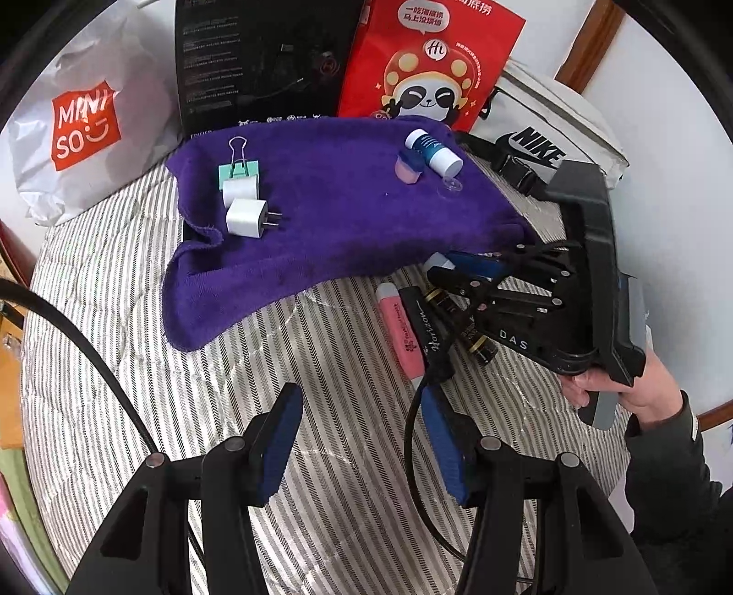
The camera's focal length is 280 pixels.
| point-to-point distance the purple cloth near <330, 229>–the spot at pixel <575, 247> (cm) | 19.4 |
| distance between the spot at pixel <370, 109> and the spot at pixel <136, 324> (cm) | 36.7 |
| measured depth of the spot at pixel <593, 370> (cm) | 12.8 |
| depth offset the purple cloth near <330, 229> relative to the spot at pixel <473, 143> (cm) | -13.2 |
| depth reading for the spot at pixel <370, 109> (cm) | 30.2 |
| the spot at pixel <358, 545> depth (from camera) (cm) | 14.3 |
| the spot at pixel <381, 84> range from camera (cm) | 26.9 |
